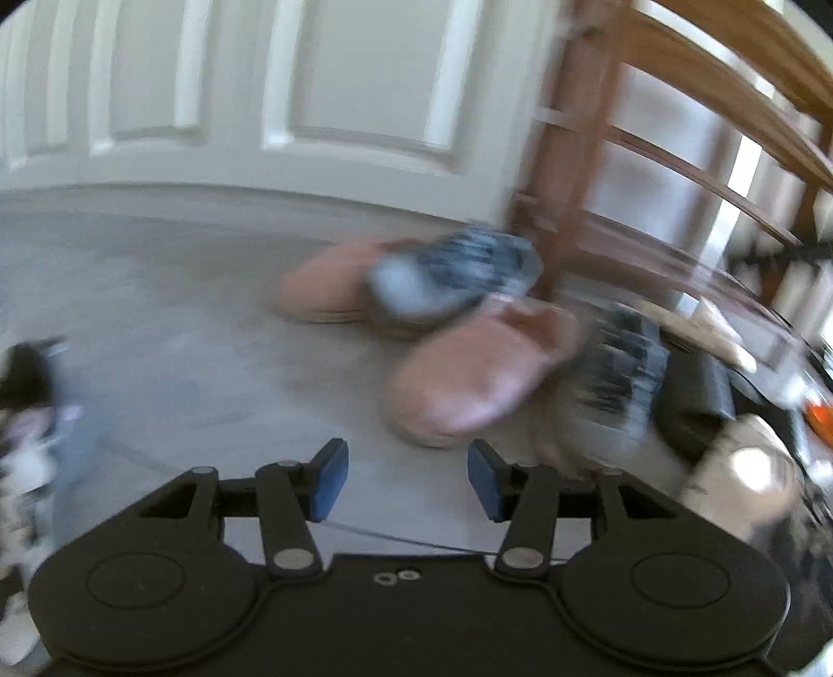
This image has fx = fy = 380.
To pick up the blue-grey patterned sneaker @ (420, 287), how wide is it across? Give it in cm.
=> 7.8 centimetres
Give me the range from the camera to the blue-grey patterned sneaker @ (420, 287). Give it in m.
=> 0.365 metres
